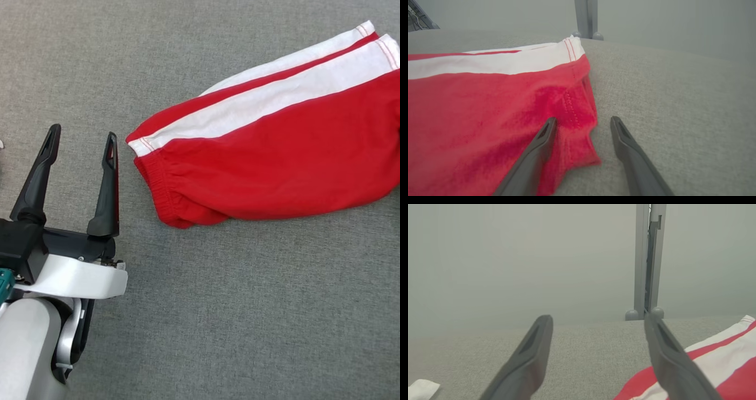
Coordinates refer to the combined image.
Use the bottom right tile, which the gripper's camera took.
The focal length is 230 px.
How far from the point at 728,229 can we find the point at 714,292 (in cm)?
18.1

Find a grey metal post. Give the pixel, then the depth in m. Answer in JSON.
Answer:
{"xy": [641, 220], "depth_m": 0.565}

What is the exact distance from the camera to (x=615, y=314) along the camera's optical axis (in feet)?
2.234

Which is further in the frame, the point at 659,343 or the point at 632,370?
the point at 632,370

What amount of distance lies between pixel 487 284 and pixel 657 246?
0.474m

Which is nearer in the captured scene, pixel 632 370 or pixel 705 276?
pixel 632 370

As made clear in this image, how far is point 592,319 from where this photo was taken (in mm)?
688

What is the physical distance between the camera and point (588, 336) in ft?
1.169

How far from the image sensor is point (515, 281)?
64.9cm

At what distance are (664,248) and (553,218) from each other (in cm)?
29.4

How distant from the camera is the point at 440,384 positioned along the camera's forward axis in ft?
0.884

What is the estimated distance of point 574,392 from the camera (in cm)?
24.5

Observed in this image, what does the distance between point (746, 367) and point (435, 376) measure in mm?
367

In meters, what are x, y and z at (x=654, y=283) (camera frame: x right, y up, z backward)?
(0.209, 0.052, -0.645)

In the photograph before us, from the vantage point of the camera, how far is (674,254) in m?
0.602

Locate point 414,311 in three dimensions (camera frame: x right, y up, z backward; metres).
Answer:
(-0.495, -0.029, -0.708)

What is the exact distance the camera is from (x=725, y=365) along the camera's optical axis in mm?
229

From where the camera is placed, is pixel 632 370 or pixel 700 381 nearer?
pixel 700 381
